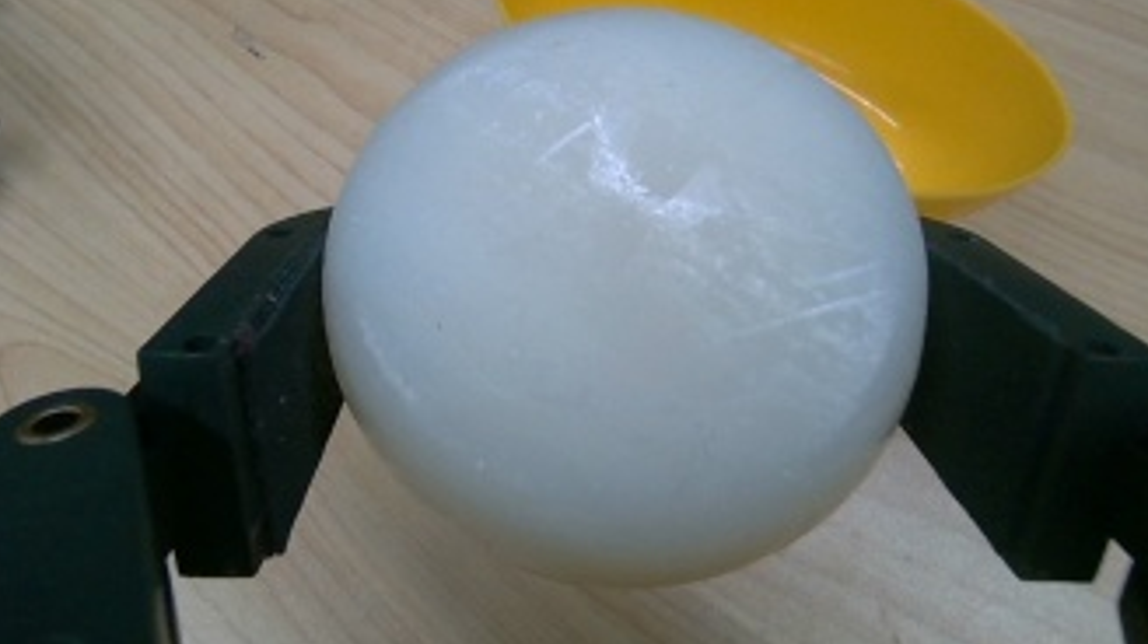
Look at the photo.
Looking at the image, the shallow yellow plastic bowl at [950, 85] is positioned relative to the ball in this vertical direction: up.
With respect to the ball, the shallow yellow plastic bowl at [950, 85] is positioned to the right in the frame.
Pushing the ball to the shallow yellow plastic bowl at [950, 85] moves it, in depth from the camera, farther
